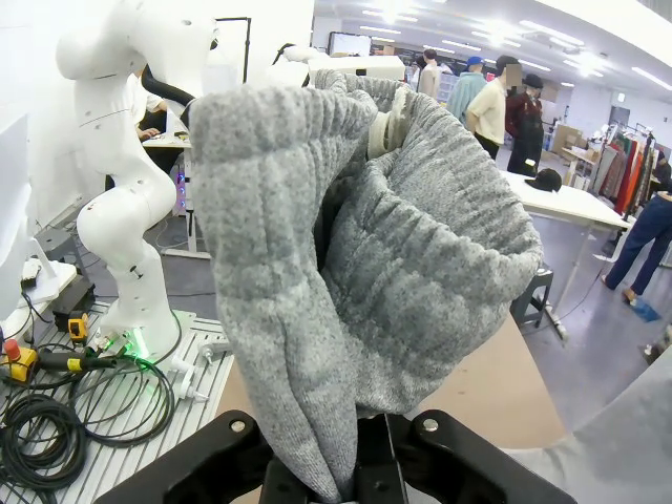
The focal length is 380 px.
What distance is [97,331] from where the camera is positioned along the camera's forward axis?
2.423 feet

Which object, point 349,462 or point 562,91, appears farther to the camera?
point 562,91

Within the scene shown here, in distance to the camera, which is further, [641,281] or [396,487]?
[641,281]

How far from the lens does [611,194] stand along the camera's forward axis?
13.050 feet

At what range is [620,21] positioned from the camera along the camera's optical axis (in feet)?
9.357

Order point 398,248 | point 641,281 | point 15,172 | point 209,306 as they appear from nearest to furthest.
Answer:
point 398,248 < point 15,172 < point 209,306 < point 641,281

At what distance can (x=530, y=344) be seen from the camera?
2104 mm

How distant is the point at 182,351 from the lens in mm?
802

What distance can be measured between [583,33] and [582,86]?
61.34 inches

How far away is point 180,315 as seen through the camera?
2.958 ft

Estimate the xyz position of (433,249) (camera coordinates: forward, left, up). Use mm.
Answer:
(87, -22, 3)

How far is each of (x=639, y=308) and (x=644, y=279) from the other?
25.3 cm

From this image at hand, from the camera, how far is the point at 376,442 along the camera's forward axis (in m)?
0.090

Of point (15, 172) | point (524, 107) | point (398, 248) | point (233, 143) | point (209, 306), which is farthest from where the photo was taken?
point (524, 107)

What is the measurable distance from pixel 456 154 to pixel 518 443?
0.593 m

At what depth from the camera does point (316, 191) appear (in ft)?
0.243

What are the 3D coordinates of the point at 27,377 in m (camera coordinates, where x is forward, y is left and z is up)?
(0.600, 0.670, -0.250)

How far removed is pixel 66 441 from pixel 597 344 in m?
2.791

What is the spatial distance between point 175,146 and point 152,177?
1626 mm

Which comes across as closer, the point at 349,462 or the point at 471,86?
the point at 349,462

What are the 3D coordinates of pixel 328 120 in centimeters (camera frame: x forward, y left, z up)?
(7.2, 0.2, 2.8)

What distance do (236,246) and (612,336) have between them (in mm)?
2983

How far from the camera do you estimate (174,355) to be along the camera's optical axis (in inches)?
30.63
